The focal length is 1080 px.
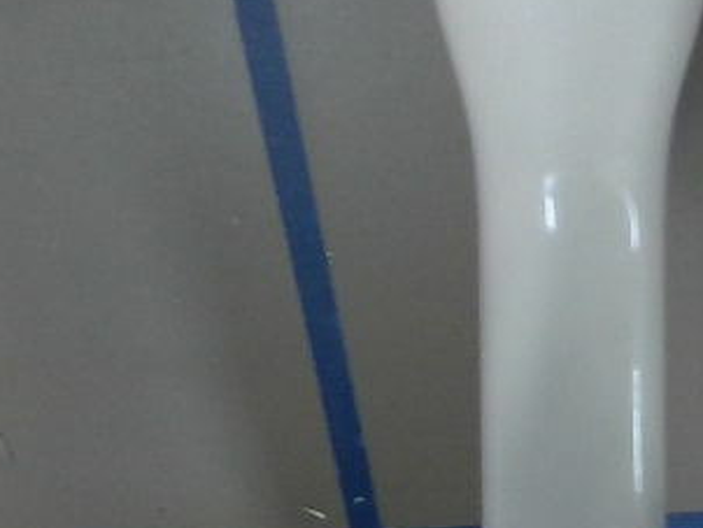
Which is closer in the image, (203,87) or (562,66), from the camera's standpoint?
(562,66)

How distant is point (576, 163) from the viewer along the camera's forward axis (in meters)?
0.123

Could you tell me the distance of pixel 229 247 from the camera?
0.288 m

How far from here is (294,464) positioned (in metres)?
0.317

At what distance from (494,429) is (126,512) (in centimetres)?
22.3

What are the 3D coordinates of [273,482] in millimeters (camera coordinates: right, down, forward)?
(-22, 64, 322)

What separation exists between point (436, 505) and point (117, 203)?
124 mm

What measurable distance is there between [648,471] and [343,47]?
15.4 cm

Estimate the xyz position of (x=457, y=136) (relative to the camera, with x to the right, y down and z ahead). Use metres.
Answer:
(0.026, -0.031, 0.262)

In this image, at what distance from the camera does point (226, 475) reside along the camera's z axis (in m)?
0.322

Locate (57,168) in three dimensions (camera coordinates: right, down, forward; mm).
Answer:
(-73, -24, 283)

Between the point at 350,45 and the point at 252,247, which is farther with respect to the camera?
the point at 252,247

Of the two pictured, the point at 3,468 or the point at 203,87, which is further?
the point at 3,468

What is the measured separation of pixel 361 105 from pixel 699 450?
133 millimetres

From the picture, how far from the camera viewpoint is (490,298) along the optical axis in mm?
132

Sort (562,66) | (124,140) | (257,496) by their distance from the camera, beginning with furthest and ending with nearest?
1. (257,496)
2. (124,140)
3. (562,66)

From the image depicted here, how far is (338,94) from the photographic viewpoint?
0.263 m

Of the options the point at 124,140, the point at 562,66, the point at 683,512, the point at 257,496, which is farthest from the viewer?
the point at 257,496

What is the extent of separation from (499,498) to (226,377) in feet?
0.595

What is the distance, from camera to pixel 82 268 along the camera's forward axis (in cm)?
29.5

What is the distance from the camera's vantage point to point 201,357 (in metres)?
0.303

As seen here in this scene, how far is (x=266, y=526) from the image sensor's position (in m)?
0.330

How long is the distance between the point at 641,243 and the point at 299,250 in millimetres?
167
